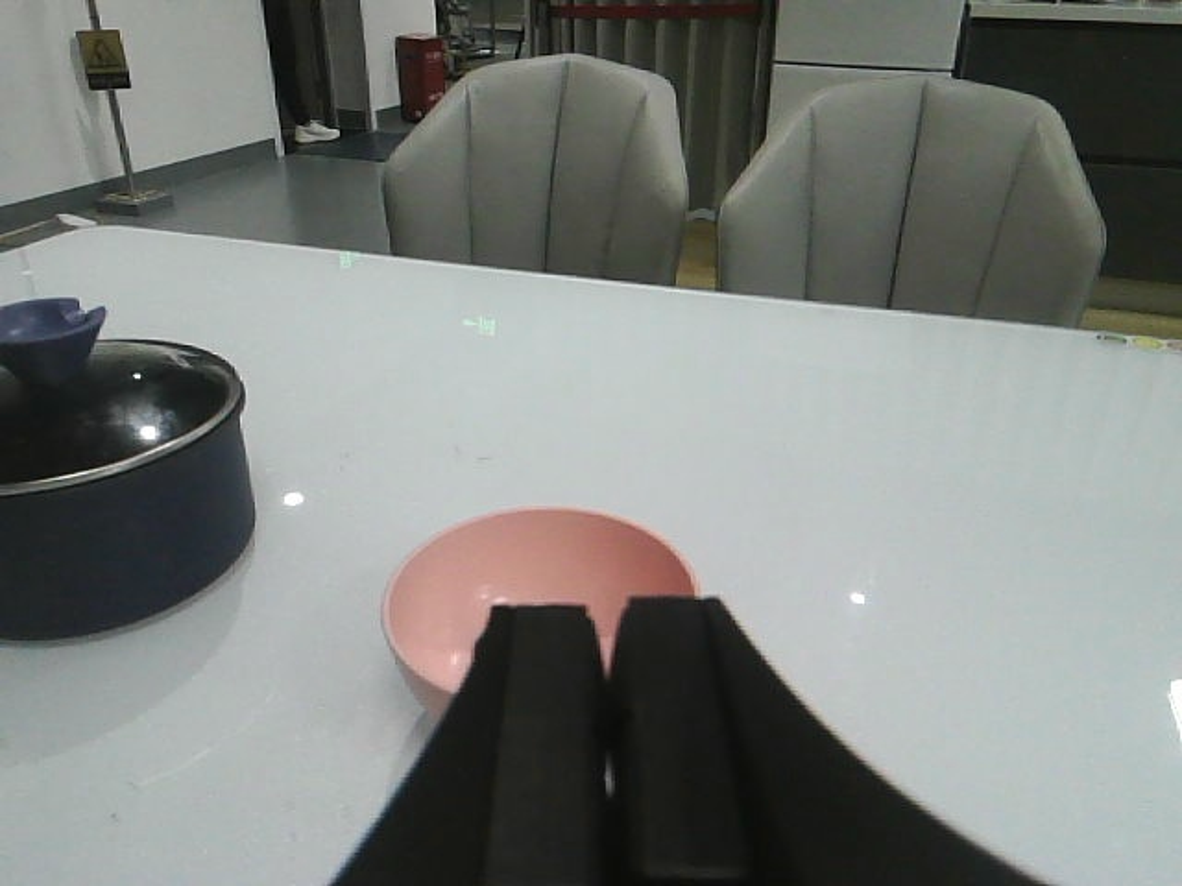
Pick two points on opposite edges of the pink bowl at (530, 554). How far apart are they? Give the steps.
Actual span ≈ 13.5 cm
Opposite edges: (389, 637), (673, 550)
Span in the image = √((673 - 389)² + (637 - 550)²) = 297 px
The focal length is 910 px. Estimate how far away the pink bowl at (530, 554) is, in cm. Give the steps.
Depth = focal length · actual span / span in the image = 910 · 13.5 / 297 = 41.4 cm
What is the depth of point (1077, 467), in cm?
61.4
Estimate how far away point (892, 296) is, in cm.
129.0
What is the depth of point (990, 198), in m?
1.193
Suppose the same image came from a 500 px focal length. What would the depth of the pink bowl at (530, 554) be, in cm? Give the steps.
Depth = focal length · actual span / span in the image = 500 · 13.5 / 297 = 22.7 cm
